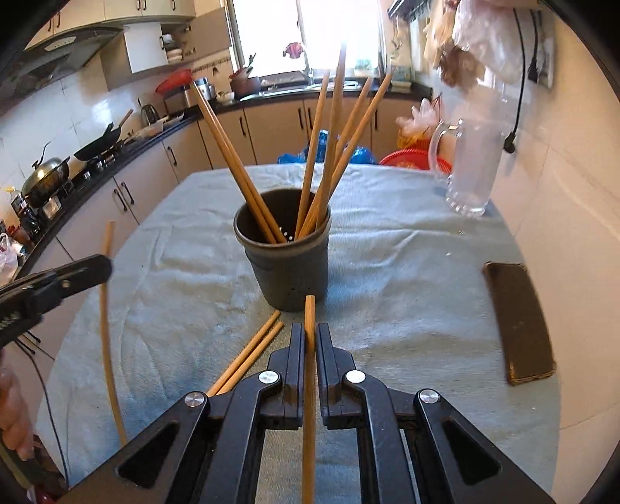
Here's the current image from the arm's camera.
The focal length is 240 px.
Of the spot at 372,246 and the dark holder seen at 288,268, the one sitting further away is the spot at 372,246.
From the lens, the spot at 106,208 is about 75.0 centimetres away.
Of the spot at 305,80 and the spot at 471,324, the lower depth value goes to the spot at 471,324.
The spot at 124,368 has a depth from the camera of 20.7 centimetres.
